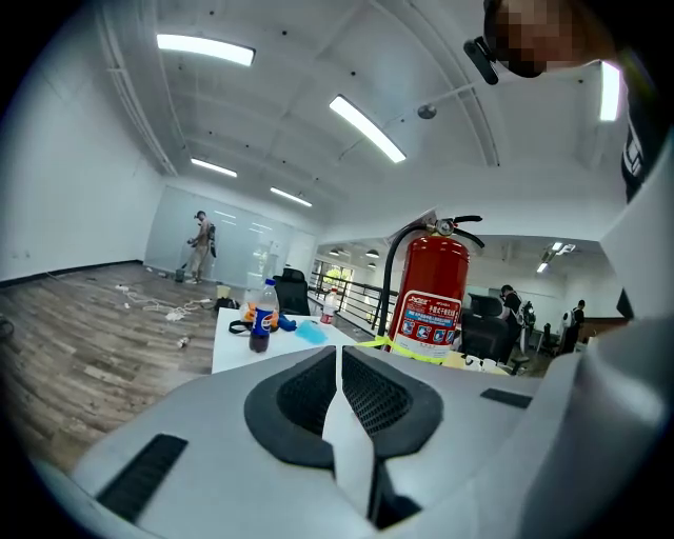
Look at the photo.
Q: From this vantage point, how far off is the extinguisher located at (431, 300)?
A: Roughly 9.6 in from the viewpoint.
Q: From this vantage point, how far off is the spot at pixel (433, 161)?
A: Roughly 99.5 in from the viewpoint.
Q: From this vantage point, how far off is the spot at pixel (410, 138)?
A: Roughly 87.0 in from the viewpoint.
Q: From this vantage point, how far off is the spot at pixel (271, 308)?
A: Roughly 18.2 in from the viewpoint.
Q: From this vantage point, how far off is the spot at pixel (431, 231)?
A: Roughly 12.0 in from the viewpoint.
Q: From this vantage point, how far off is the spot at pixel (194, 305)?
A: Roughly 82.2 in from the viewpoint.
